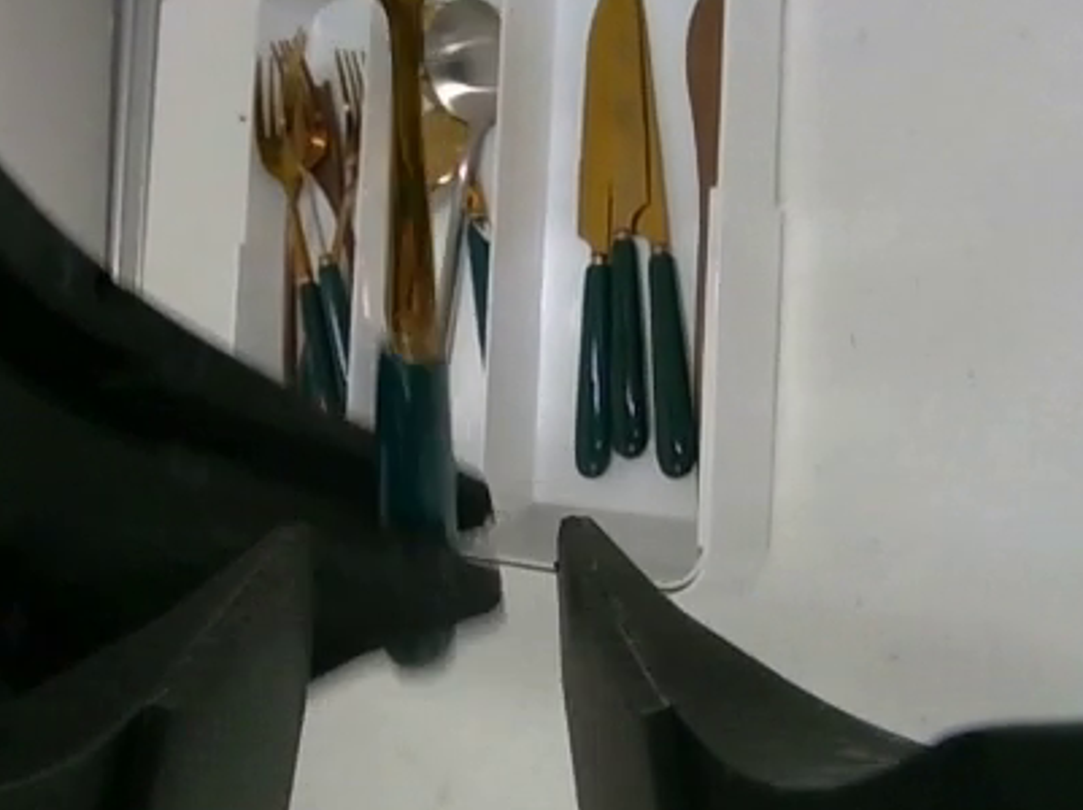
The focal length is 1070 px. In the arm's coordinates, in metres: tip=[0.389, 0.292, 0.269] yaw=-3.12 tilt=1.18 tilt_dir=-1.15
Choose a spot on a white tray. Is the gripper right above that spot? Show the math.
White tray: pixel (752, 155)
Going straight down, the gripper lands at: (996, 548)
Error right in the image ≈ -0.061 m
Error up in the image ≈ 0.134 m
Image right, in the arm's axes = (cos(yaw), sin(yaw)) = (cos(-3.12), sin(-3.12)) = (-1.000, -0.022)
Image up, in the arm's axes = (-sin(yaw), cos(yaw)) = (0.022, -1.000)
Move = error right × image right + error up × image up = -0.061 × (-1.000, -0.022) + 0.134 × (0.022, -1.000) = (0.064, -0.133) m
New position = tip + move = (0.389, 0.292) + (0.064, -0.133) = (0.453, 0.159) m
Distance to move = √(0.064² + (-0.133)²) = 0.148 m
Lined up (within 0.02 m)? 0.148 ≥ 0.02, so no
